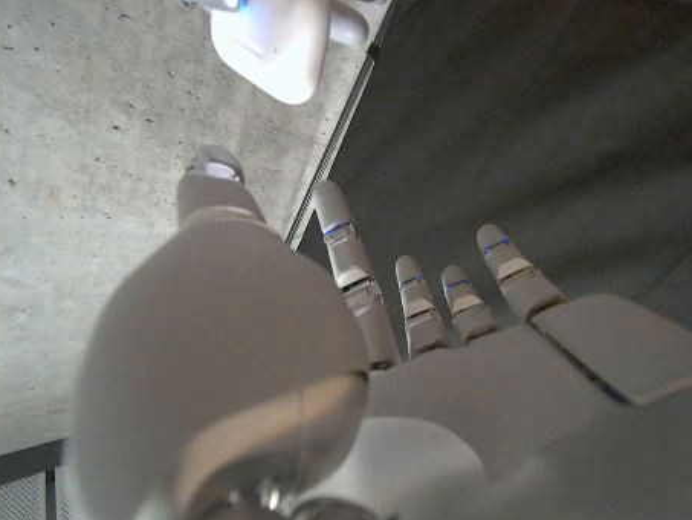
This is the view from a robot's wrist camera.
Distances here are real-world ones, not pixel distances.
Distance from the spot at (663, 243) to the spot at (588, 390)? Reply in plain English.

I'd say 44.8 centimetres.

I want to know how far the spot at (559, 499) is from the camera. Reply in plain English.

Close to 4.6 centimetres.

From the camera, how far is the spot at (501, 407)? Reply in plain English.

Close to 5.8 centimetres.

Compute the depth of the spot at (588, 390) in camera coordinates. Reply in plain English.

5.4 centimetres.

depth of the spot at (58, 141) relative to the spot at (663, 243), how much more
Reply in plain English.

Something like 32.9 centimetres.

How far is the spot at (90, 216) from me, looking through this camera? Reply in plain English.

I'd say 78.5 centimetres.

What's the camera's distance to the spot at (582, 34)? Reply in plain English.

Around 41.2 centimetres.

